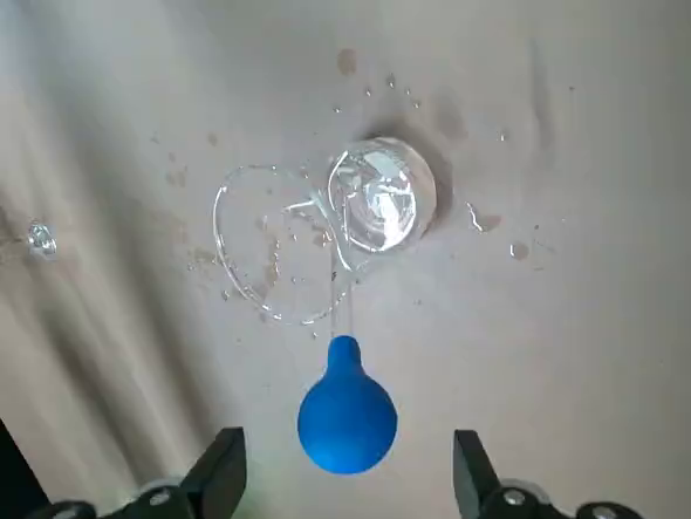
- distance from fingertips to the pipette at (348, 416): 1.8 cm
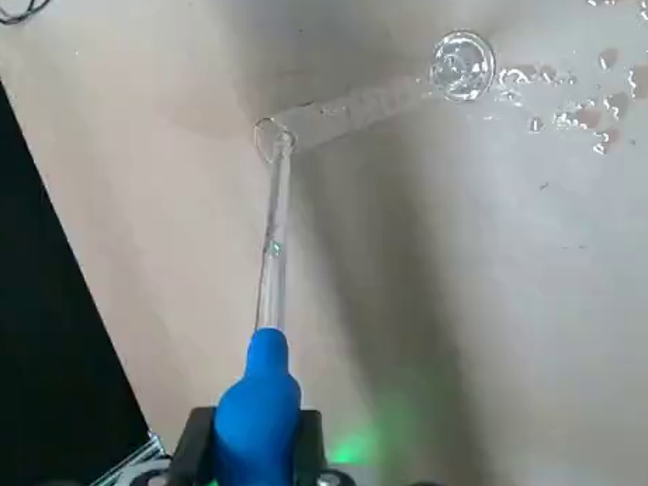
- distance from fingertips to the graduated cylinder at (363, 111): 28.1 cm
